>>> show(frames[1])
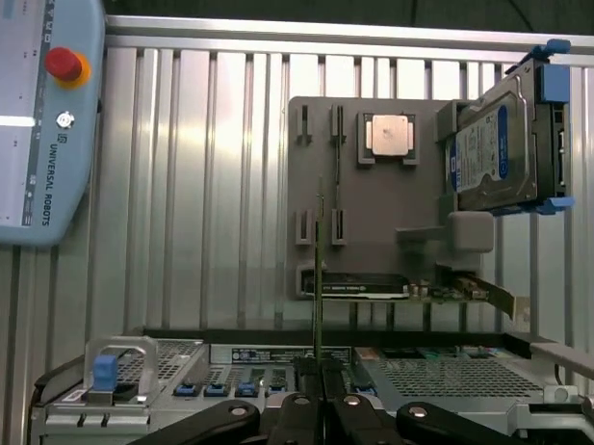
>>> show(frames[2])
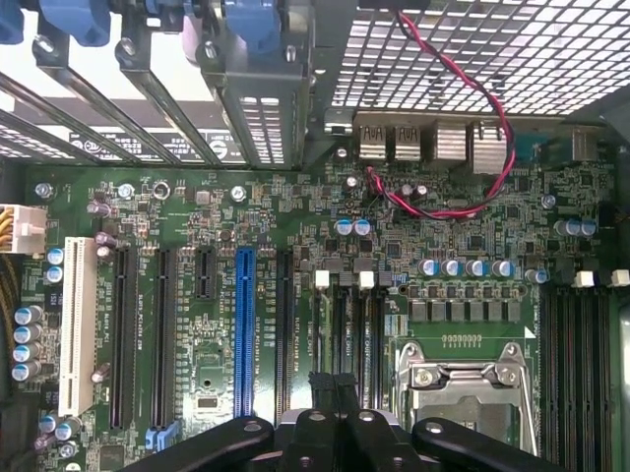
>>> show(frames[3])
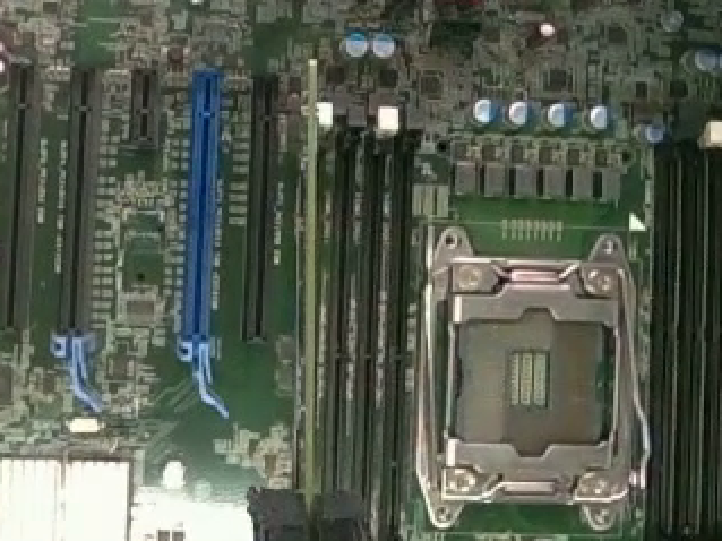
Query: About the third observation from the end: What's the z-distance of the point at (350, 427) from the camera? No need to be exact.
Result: Around 9 centimetres.
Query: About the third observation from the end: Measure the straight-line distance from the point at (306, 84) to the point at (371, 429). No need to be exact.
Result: Around 38 centimetres.
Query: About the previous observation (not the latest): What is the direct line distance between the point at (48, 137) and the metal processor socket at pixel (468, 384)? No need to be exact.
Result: Around 23 centimetres.
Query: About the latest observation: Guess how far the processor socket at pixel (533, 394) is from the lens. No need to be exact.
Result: Around 32 centimetres.
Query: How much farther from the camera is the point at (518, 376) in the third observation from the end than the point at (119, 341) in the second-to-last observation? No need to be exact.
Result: 11 centimetres.
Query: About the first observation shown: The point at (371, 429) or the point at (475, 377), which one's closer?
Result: The point at (371, 429).
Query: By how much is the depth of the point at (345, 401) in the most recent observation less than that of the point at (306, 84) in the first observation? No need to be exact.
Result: 11 centimetres.
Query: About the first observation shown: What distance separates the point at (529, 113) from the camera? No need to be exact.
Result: Around 27 centimetres.
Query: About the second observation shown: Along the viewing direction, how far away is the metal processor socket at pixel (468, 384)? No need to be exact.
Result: Around 20 centimetres.
